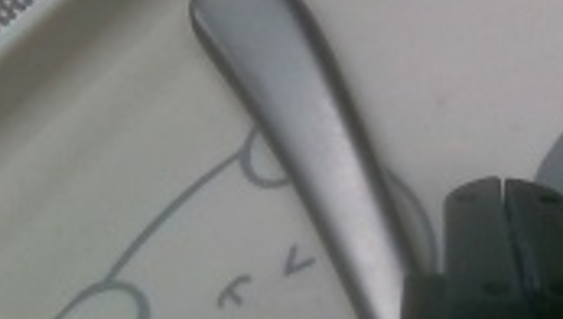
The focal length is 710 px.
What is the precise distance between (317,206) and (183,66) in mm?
35

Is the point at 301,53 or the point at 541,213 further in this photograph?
the point at 301,53

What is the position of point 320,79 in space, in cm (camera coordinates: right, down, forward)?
(0.7, -1.3, 12.1)

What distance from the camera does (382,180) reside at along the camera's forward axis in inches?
4.54

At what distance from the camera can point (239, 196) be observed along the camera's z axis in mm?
121

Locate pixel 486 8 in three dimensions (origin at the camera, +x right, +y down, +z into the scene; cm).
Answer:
(3.6, -2.7, 12.1)

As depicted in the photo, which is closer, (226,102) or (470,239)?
(470,239)

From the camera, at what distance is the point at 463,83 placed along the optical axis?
0.118 m

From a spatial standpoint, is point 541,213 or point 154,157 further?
point 154,157

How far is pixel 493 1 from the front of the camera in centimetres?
12.1

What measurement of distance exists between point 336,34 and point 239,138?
0.025 metres

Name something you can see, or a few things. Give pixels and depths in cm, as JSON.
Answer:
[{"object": "metal spoon handle", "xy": [304, 131], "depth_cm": 11.9}]

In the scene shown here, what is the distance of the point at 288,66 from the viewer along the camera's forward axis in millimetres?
123

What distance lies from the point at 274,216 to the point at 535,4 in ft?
0.191

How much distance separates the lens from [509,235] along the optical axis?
81mm

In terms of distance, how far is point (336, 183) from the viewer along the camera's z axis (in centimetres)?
11.5

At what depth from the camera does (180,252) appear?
0.397ft

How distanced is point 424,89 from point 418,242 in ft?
0.091
